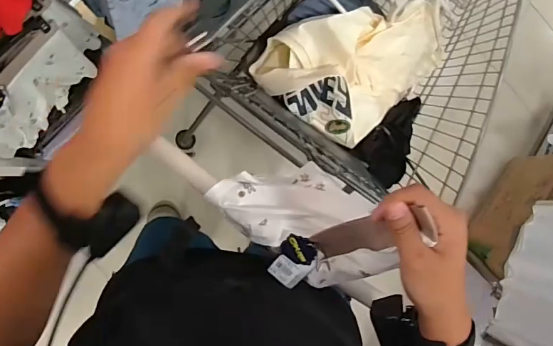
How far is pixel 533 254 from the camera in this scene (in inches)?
41.59

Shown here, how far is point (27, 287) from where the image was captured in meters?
0.312

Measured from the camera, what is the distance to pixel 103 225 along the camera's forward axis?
0.363 metres

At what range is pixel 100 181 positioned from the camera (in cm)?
31.7

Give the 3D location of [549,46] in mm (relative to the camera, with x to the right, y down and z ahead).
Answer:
(1185, -478, 1559)

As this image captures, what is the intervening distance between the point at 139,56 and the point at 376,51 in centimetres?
68.5

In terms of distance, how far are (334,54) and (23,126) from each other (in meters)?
0.618

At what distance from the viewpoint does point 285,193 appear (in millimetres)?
519

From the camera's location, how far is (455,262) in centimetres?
32.9

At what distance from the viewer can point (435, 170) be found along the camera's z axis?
77.1 cm

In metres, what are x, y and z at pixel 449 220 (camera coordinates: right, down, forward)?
(0.134, 0.042, 0.322)

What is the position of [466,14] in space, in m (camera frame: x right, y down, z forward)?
(0.493, -0.383, 0.989)

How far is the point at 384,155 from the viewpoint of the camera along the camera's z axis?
882mm

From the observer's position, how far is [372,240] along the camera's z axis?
37.7 centimetres
